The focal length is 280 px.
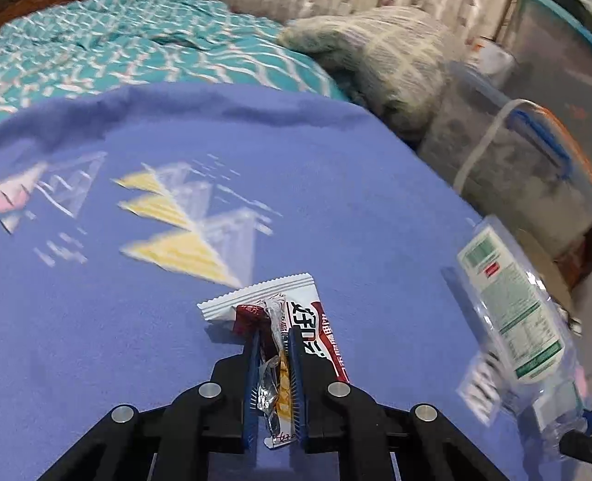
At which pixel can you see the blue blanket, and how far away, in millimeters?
(97,328), 111 millimeters

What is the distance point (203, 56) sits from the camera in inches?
22.77

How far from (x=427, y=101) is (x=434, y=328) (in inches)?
20.53

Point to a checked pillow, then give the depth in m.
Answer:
(378, 61), 0.475 m

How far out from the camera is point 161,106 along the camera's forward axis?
0.902ft

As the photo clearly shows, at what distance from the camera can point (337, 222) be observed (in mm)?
223

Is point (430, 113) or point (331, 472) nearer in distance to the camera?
point (331, 472)

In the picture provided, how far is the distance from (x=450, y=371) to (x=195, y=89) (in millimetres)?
389

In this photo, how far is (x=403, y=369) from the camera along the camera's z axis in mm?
147

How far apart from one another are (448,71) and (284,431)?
61.6 cm

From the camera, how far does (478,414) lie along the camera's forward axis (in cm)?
13.4

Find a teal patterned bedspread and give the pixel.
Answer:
(120,66)

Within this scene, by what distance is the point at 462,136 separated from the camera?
0.477m

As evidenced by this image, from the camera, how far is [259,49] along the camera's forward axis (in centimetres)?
55.0

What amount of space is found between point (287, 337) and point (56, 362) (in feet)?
0.378

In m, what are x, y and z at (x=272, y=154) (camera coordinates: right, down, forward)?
(-0.022, -0.086, 0.271)

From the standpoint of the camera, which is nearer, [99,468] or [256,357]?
[99,468]

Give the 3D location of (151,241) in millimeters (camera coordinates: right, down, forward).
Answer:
(-89, -1, 160)

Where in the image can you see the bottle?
[511,324]

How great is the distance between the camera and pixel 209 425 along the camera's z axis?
0.191ft
